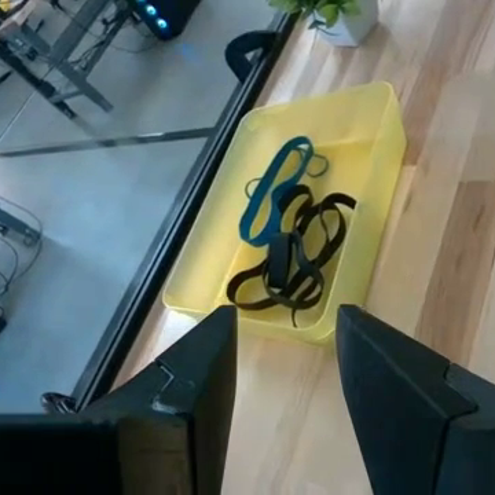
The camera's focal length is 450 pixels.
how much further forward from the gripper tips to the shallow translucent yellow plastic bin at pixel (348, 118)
~401 millimetres
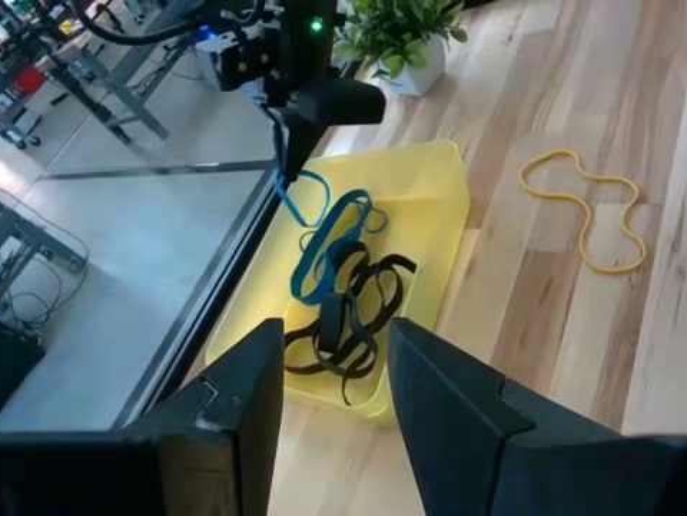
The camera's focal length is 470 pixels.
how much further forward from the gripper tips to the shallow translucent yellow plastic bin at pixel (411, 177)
~382 millimetres
